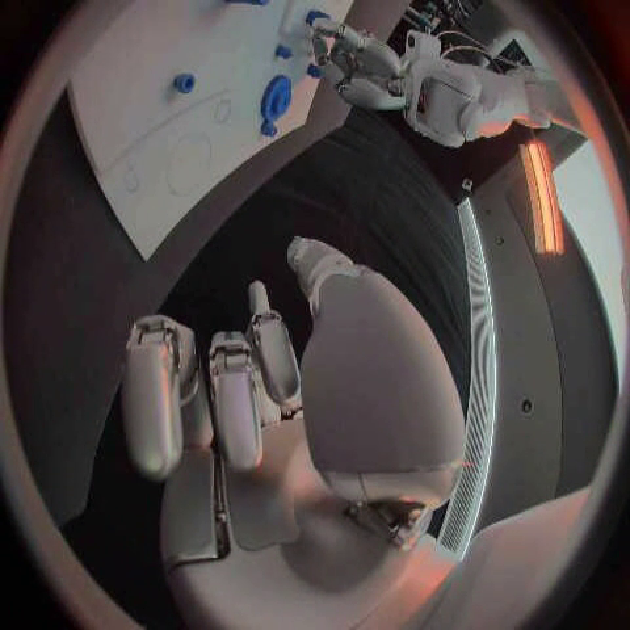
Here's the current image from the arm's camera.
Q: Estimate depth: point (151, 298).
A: 202 mm
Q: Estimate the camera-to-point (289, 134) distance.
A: 316 mm
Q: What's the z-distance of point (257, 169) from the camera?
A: 306 mm
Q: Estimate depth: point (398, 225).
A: 1070 mm
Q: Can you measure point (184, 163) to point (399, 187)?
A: 1545 mm
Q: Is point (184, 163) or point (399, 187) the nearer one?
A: point (184, 163)
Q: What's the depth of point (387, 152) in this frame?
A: 1274 mm
